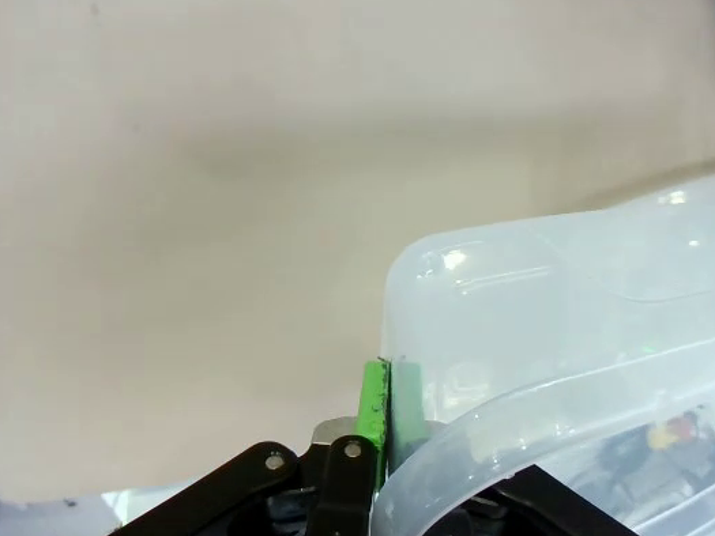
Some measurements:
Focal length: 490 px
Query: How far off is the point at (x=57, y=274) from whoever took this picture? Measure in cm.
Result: Approximately 34.0 centimetres.
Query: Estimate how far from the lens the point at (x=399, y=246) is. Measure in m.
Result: Approximately 0.395 metres.
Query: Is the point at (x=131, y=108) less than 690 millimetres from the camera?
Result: Yep.
